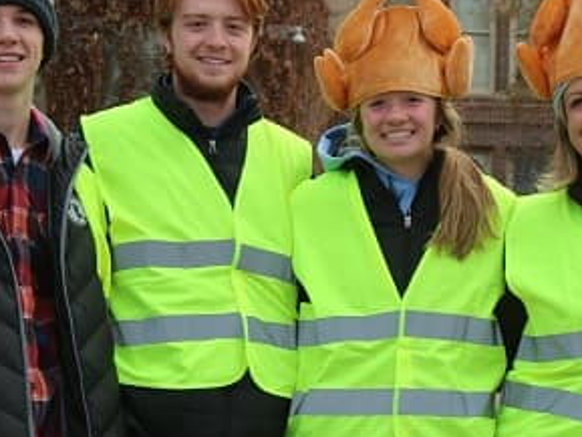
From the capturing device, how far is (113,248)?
158 inches

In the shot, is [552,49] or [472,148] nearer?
[552,49]

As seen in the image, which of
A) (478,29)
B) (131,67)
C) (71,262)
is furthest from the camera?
(478,29)

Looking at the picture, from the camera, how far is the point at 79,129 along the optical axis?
4236 mm

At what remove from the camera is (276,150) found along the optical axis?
4198 millimetres

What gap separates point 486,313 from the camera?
12.6 feet

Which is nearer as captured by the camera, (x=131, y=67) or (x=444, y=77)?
(x=444, y=77)

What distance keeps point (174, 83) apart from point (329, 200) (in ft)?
1.76

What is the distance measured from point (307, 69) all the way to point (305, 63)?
0.19 metres

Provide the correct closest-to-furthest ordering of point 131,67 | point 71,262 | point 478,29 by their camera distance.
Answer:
1. point 71,262
2. point 131,67
3. point 478,29

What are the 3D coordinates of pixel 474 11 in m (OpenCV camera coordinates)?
(4.37, -4.94, 36.78)

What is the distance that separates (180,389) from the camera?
3877mm

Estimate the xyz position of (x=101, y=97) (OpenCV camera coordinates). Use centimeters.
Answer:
(-253, -162, 2116)

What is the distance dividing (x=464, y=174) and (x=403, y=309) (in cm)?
40

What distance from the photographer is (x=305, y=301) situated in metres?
4.02

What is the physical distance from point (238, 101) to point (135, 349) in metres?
0.75

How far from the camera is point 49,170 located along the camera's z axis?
3831 millimetres

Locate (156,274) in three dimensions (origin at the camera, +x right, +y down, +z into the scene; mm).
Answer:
(-342, 144, 3967)

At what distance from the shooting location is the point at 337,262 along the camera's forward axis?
3.93 metres

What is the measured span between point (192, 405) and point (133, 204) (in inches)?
21.6

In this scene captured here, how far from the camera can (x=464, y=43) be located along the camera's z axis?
406 cm

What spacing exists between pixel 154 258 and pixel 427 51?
884mm
